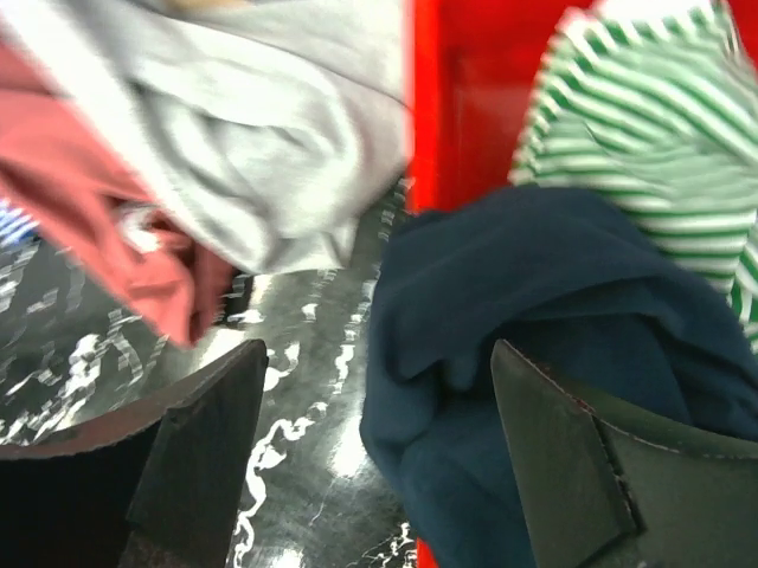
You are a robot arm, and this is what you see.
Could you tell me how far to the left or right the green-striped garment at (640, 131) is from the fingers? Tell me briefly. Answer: 4.7 inches right, approximately.
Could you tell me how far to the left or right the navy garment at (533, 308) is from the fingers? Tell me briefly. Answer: 2.1 inches right, approximately.
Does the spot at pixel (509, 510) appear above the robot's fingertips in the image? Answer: No.
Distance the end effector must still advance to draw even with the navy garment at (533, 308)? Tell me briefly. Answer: Approximately 0.6 inches.
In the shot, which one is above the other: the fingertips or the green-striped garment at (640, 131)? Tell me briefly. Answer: The green-striped garment at (640, 131) appears above the fingertips in the shot.
